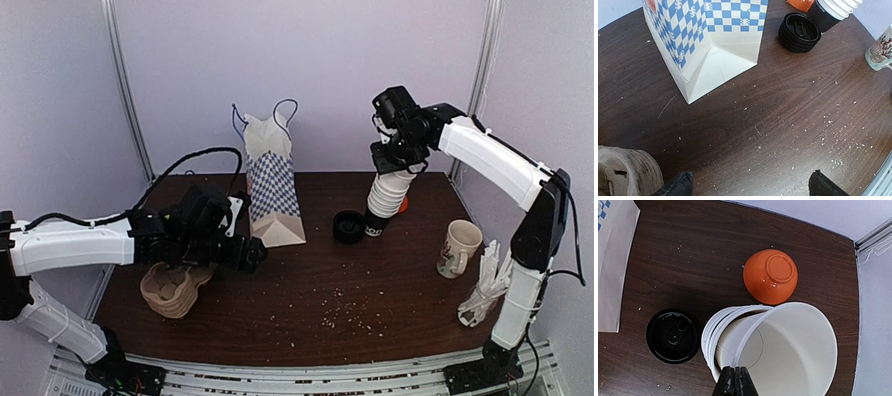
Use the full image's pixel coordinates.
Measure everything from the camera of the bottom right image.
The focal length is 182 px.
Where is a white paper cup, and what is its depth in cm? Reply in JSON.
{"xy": [788, 353], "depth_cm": 15.5}
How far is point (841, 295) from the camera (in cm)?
39.4
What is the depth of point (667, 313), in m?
0.270
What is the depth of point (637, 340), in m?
0.298
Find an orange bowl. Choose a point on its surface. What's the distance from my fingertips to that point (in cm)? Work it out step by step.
Where the fingertips would meet: pixel (735, 374), depth: about 9.2 cm
Orange bowl: pixel (770, 275), depth: about 31.8 cm
Ahead = object depth - fingertip depth = 31.8 - 9.2 = 22.6 cm
Right of the fingertips: about 6.7 cm
Down from the fingertips: about -5.7 cm
Straight-line distance = sqrt(ahead^2 + right^2 + down^2) = sqrt(22.6^2 + 6.7^2 + (-5.7)^2) = 24.3 cm
